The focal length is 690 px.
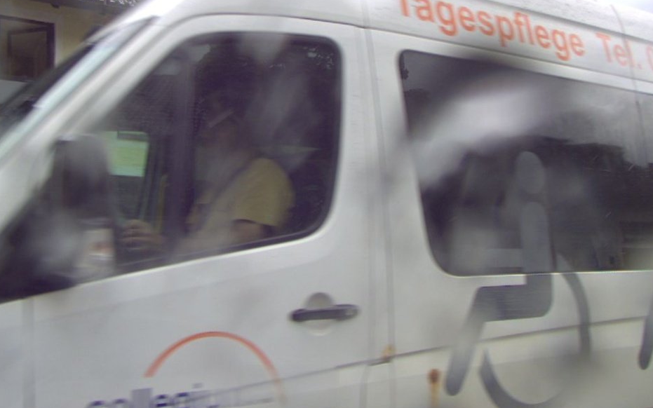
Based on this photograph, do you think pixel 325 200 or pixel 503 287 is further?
pixel 503 287

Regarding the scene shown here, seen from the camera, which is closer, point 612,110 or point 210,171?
point 210,171

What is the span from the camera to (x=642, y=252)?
10.3 feet

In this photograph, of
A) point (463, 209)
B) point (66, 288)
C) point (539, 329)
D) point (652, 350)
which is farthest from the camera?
point (652, 350)

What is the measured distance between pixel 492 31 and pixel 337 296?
126 centimetres

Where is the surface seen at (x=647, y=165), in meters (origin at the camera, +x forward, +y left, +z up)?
(3.49, -1.51, 0.17)

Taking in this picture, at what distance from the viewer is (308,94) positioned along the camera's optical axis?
2.27 m

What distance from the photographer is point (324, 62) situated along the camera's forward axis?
91.8 inches

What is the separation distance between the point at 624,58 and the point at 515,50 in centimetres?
78

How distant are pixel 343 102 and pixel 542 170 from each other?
0.92m

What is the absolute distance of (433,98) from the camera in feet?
8.69

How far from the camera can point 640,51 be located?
11.3 feet

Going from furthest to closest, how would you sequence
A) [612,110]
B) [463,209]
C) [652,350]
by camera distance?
[612,110] > [652,350] > [463,209]

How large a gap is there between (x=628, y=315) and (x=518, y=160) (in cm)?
85

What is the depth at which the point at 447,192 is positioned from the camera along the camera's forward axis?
2592 mm

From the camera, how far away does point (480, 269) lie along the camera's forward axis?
2555 millimetres

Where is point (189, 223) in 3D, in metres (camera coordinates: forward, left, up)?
(1.97, 0.40, -0.05)

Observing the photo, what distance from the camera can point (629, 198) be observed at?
3.15 meters

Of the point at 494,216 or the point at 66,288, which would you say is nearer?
the point at 66,288

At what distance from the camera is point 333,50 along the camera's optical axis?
239 cm

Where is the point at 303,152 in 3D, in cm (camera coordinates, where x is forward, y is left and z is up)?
(218, 8, 15)

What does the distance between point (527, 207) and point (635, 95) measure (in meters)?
0.92

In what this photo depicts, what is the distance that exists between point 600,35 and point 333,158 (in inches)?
65.0
